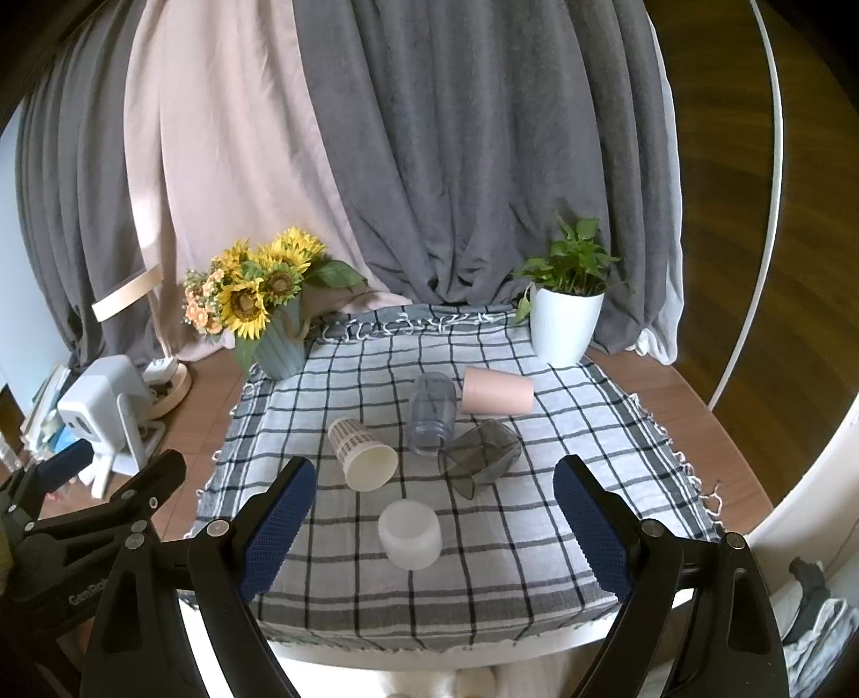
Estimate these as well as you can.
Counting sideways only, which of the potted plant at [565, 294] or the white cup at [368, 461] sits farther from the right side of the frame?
the white cup
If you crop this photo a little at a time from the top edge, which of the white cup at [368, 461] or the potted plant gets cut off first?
the potted plant
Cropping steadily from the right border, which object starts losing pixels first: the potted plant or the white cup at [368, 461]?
the potted plant
